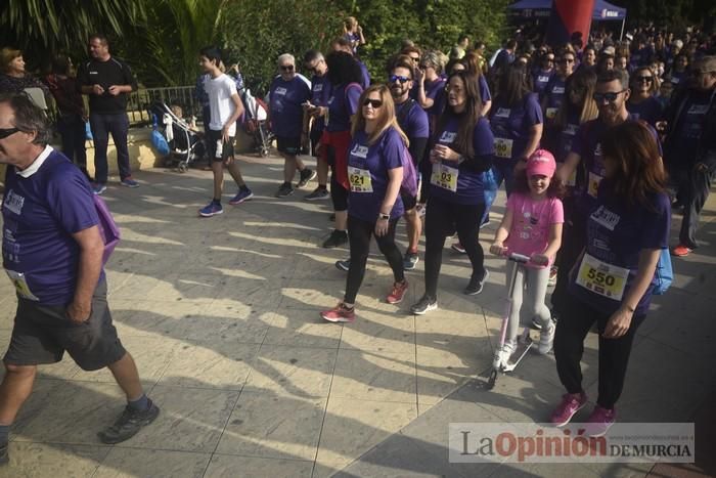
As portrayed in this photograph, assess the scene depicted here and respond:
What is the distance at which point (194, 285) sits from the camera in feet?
16.1

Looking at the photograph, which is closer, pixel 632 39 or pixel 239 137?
pixel 239 137

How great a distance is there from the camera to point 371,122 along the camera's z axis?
3945 millimetres

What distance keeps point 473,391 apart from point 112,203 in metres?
5.35

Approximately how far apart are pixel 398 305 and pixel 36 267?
2.71m

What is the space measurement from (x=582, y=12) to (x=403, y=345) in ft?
43.1

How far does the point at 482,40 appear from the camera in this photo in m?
14.3

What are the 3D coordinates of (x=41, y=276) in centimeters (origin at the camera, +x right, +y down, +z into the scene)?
(-152, 18, 268)

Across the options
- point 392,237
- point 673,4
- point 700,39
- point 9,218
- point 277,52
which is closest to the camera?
point 9,218

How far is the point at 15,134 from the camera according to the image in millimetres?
2471

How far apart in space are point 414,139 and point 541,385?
225cm

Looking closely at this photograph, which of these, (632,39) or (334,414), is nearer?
(334,414)

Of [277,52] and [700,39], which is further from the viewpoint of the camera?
[700,39]

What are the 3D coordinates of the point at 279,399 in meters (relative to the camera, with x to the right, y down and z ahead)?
(-0.48, 0.99, 3.45)

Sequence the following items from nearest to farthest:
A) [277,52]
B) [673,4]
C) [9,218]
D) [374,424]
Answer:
[9,218] < [374,424] < [277,52] < [673,4]

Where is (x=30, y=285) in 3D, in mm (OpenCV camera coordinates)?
(-1580, 222, 2691)

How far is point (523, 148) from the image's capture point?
4.97 m

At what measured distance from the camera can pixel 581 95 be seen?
4.64m

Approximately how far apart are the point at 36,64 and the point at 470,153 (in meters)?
7.03

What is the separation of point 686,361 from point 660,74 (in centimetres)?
847

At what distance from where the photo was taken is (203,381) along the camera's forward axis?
361 centimetres

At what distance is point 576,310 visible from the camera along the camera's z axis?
2979 mm

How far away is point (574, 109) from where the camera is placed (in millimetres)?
4848
